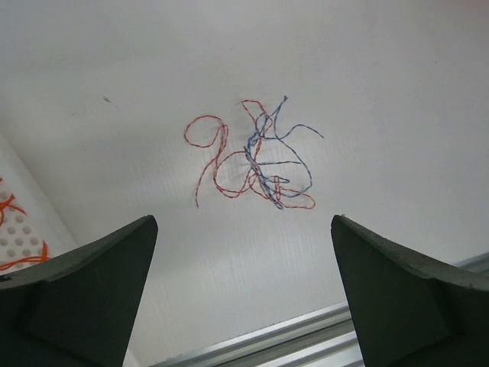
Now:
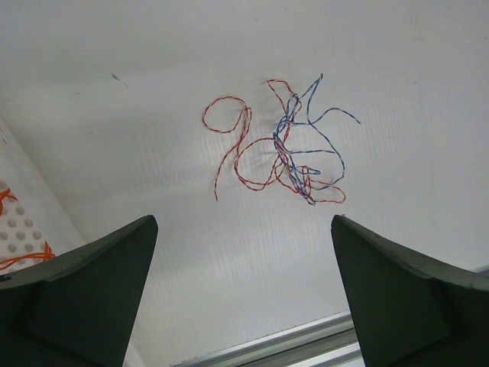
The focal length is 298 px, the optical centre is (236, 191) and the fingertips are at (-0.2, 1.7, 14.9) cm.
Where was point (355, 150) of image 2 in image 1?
[320, 161]
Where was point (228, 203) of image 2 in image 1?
[208, 210]
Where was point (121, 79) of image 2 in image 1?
[112, 101]
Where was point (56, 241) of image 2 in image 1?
[52, 244]
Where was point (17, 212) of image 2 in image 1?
[16, 221]
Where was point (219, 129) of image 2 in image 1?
[199, 144]
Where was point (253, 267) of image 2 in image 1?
[233, 269]
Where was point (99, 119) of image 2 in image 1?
[92, 136]
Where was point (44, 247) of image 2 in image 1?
[42, 250]
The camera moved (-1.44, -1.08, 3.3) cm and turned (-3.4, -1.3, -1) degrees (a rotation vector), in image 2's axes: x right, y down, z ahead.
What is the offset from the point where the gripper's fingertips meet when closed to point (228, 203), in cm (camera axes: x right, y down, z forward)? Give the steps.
Match in image 1: (208, 210)
Lens distortion: small
Without the rotation = (208, 210) rotated by (3.4, 1.3, 1) degrees = (215, 192)
Shift in x = 215 − 228 = -13 px
Pixels from centre = 215 − 236 = -21 px
Depth = (focal length × move right − pixels from centre × move ahead) / shift = (298 × (-1.44) − (-21) × 3.3) / (-13) = (-429.12 − (-69.3)) / (-13) = -359.82 / (-13) = 27.7 cm
Right of the camera = (x − centre x) × depth / focal length = (228 − 236) × 27.7 / 298 = -0.7 cm
Down from the camera = (y − centre y) × depth / focal length = (203 − 191) × 27.7 / 298 = 1.1 cm
From the fingertips = (right, down, depth) − fingertips = (-0.7, 1.1, 27.7) − (-0.2, 1.7, 14.9) = (-0.5, -0.6, 12.8) cm
Between the fingers? no
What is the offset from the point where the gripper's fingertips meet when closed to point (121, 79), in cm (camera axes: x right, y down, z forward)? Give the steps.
Match in image 1: (112, 101)
Lens distortion: small
Without the rotation = (112, 101) rotated by (3.4, 1.3, 1) degrees = (119, 80)
Shift in x = 119 − 121 = -2 px, too small to triangulate
Estimated depth ≈ 25.4 cm
Right of the camera ≈ -9.9 cm
Down from the camera ≈ -9.7 cm
From the fingertips = (right, down, depth) − fingertips = (-9.9, -9.7, 25.4) − (-0.2, 1.7, 14.9) = (-9.7, -11.4, 10.5) cm
Between the fingers? no
